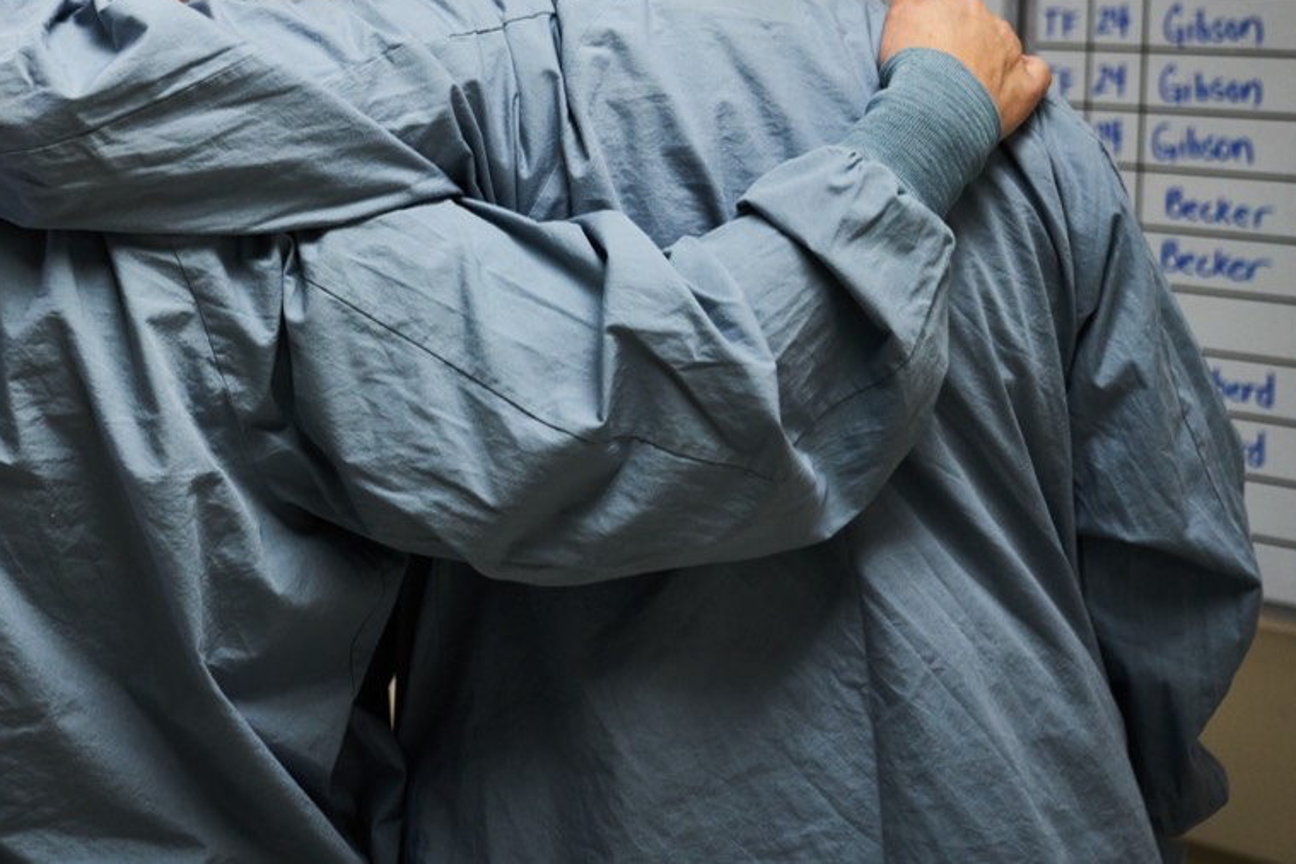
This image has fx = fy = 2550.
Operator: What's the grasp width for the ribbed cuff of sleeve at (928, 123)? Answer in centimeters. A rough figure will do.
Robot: Approximately 9 cm.
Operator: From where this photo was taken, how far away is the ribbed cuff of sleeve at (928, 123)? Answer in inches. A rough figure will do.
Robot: Its depth is about 57 in.
